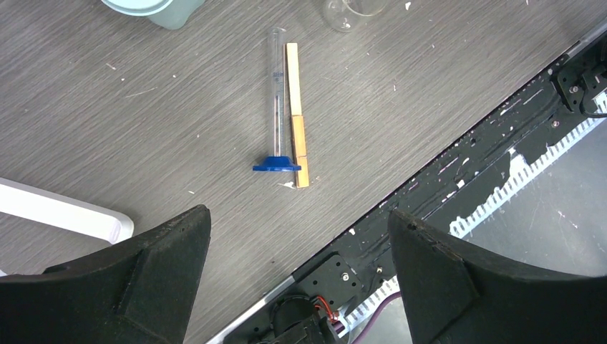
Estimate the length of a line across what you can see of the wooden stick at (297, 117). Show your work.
Actual size ~ 17.5 cm
Opposite edges: (291, 43), (303, 187)
Size in the image = sqrt((303 - 291)**2 + (187 - 43)**2) = 144 px
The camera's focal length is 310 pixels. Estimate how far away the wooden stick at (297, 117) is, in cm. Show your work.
Depth = focal length * actual size / size in the image = 310 * 17.5 / 144 = 37.7 cm
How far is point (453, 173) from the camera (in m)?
0.449
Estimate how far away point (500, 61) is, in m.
0.439
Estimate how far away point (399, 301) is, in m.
0.459
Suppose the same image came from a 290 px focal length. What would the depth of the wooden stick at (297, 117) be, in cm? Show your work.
Depth = focal length * actual size / size in the image = 290 * 17.5 / 144 = 35.2 cm
